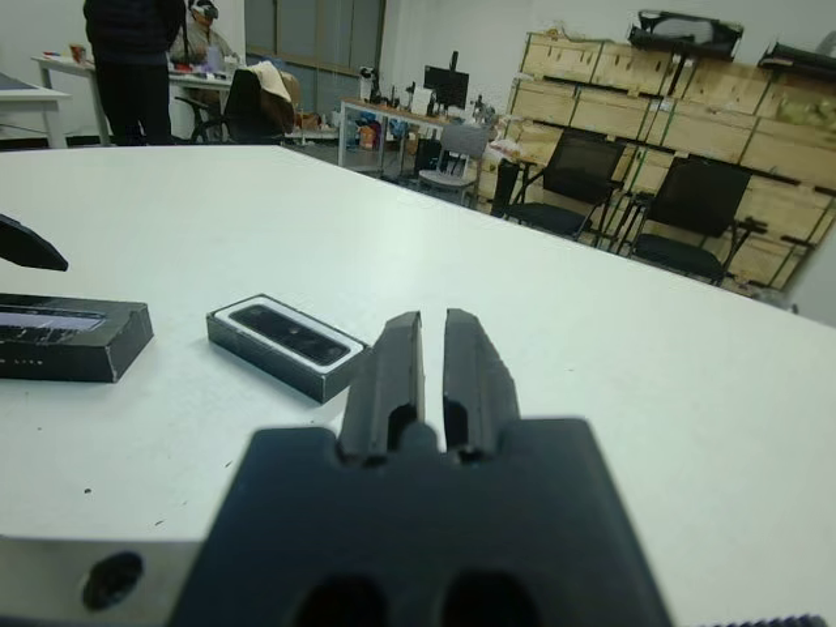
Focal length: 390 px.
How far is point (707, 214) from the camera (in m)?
2.199
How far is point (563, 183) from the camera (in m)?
2.662
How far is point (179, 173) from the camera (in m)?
0.593
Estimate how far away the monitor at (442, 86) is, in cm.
386.5
